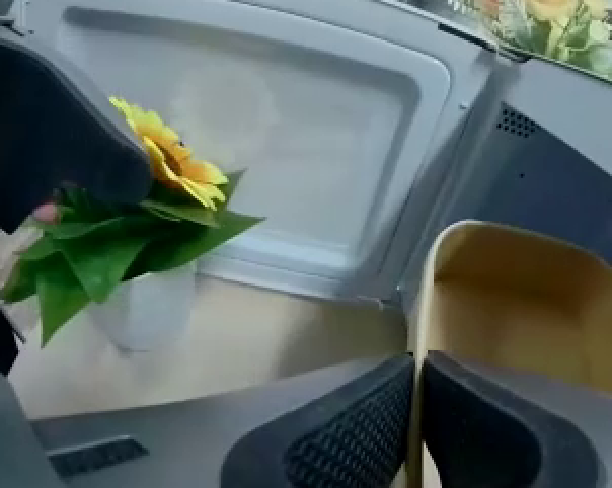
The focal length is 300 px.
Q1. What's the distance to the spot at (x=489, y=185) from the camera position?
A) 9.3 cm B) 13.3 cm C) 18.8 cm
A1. C) 18.8 cm

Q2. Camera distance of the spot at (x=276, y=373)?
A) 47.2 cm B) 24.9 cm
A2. B) 24.9 cm

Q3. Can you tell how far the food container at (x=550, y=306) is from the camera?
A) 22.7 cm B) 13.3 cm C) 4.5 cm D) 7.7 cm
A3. B) 13.3 cm

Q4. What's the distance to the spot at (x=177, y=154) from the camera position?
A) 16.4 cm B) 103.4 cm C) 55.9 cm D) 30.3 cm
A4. A) 16.4 cm

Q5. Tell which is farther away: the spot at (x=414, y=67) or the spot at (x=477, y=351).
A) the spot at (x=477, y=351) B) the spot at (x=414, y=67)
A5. B) the spot at (x=414, y=67)

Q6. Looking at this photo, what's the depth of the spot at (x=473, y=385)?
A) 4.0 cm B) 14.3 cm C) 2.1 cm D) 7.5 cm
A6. D) 7.5 cm

